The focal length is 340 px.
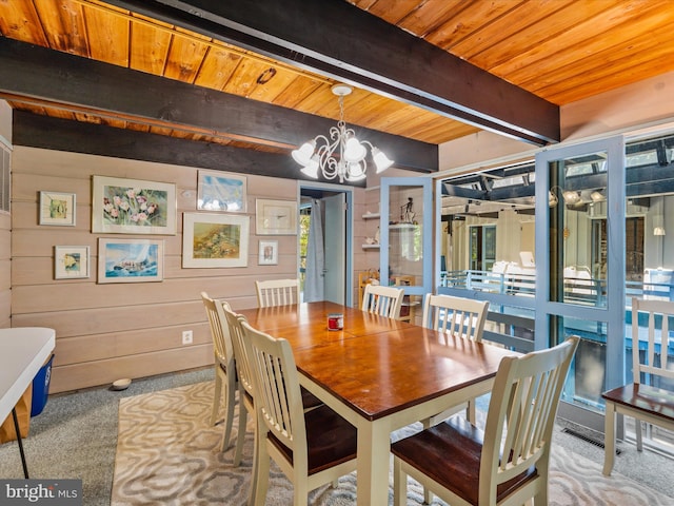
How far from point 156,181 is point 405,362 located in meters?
3.03

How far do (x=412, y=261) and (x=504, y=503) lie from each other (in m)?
2.85

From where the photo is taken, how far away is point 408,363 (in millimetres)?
1562

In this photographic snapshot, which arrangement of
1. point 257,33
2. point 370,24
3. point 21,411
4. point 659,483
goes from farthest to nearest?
point 21,411 → point 659,483 → point 370,24 → point 257,33

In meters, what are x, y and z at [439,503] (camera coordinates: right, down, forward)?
(0.53, 1.28, 1.73)

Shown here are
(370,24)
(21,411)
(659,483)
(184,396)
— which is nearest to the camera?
(370,24)

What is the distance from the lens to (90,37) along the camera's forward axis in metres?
1.78

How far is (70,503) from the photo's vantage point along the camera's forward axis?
5.13ft

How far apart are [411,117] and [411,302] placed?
2122 mm

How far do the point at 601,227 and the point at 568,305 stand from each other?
2.08 feet

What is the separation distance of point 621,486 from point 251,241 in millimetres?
3565

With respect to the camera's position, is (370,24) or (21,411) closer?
(370,24)

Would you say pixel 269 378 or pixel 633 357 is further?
pixel 633 357

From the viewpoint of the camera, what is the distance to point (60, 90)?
1925 millimetres

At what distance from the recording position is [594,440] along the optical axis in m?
2.31

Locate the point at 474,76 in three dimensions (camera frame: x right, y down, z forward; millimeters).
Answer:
(822, -1055, 2020)

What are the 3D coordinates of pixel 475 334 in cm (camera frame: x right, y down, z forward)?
(84, 49, 204)

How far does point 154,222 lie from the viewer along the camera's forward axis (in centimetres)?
336

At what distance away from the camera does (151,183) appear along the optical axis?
131 inches

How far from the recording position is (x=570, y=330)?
2.81m

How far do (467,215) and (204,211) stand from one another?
441 centimetres

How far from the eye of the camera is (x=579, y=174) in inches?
103
